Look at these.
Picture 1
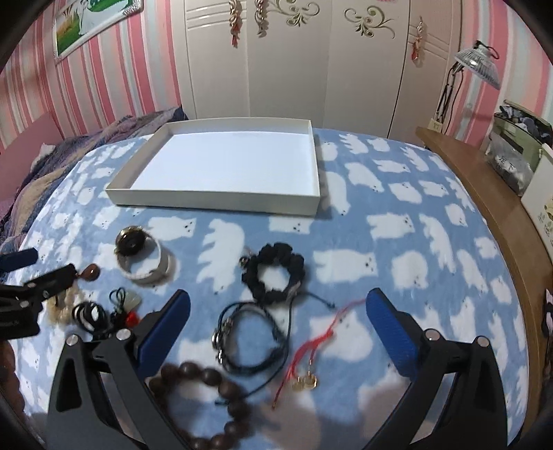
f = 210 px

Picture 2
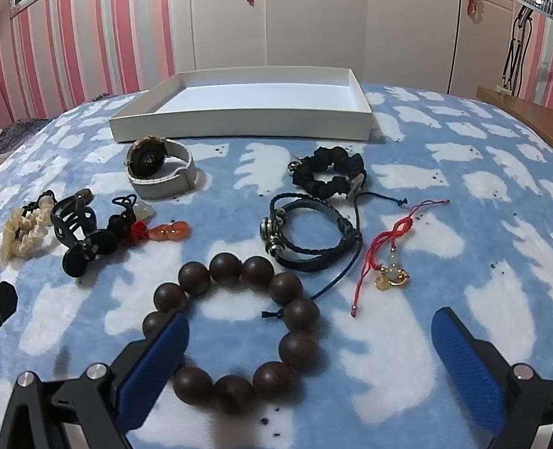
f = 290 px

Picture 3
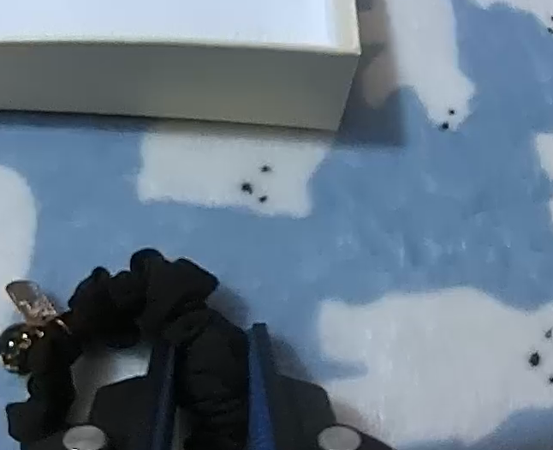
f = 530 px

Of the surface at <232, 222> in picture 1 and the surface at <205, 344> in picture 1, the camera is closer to the surface at <205, 344> in picture 1.
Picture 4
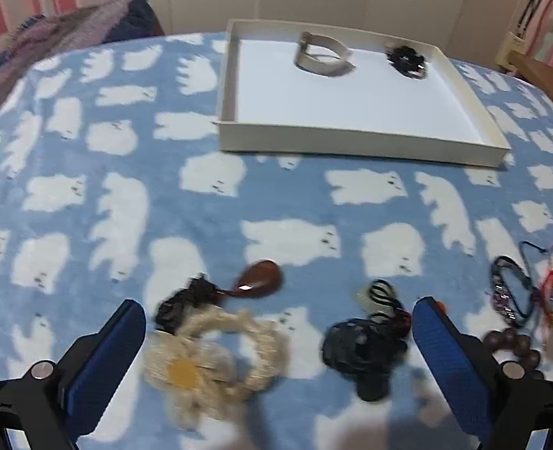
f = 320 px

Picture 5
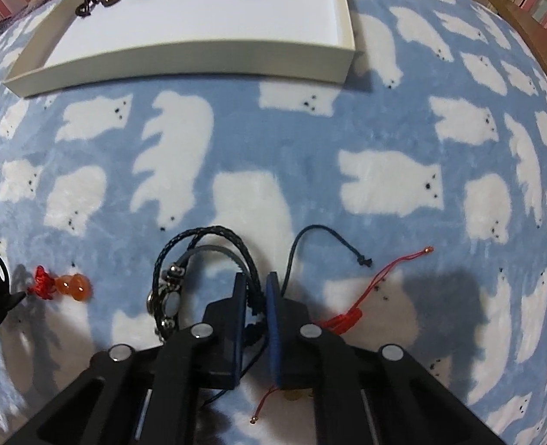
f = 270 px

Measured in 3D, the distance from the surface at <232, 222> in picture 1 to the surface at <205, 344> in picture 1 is 5.8 inches.
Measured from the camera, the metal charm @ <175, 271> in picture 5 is 5.1 inches away.
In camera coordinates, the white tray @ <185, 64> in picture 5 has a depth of 6.0 inches.
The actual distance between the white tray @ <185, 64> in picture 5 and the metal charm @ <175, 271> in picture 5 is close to 5.4 inches.
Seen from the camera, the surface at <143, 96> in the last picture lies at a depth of 6.4 inches.
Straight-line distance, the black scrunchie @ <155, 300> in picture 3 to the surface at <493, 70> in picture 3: 5.7 inches.
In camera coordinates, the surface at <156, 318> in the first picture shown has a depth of 3.0 inches.
